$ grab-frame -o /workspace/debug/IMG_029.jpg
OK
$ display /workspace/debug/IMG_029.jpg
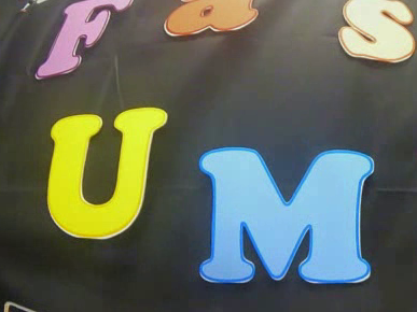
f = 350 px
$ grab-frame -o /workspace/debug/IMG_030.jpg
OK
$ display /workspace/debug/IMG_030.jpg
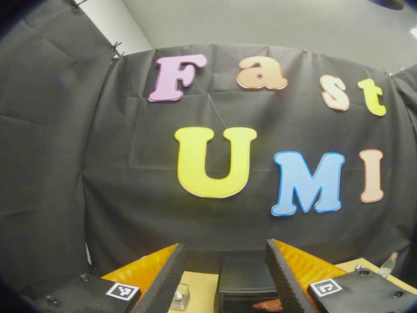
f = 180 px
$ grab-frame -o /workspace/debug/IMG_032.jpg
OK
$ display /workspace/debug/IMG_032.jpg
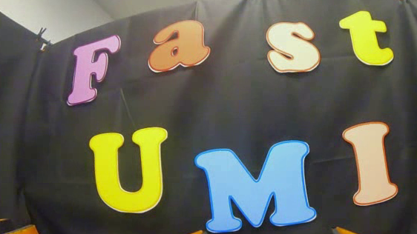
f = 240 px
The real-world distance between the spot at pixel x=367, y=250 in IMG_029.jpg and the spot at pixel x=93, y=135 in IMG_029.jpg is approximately 66.9 centimetres.
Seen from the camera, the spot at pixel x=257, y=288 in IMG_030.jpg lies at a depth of 35.1 centimetres.
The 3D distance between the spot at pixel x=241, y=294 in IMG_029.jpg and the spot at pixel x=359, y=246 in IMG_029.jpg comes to 26.2 centimetres.
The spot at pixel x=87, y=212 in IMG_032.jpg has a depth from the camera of 75.9 centimetres.
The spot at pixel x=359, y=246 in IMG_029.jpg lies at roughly 59.4 centimetres from the camera.
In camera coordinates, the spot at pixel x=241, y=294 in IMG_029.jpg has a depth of 63.7 centimetres.
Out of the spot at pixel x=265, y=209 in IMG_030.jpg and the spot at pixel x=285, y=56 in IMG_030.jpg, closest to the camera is the spot at pixel x=265, y=209 in IMG_030.jpg.
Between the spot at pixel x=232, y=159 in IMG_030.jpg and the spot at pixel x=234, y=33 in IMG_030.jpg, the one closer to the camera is the spot at pixel x=232, y=159 in IMG_030.jpg.
